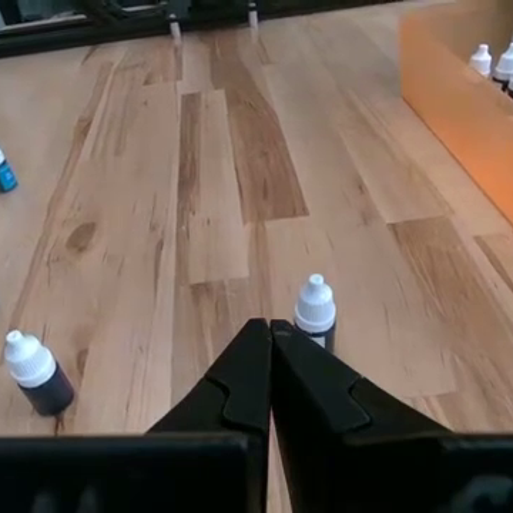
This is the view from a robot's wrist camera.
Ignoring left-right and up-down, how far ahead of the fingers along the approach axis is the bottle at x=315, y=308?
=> 80 millimetres.
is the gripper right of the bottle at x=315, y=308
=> No.
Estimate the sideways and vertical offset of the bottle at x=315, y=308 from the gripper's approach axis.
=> Right by 28 millimetres and down by 33 millimetres.
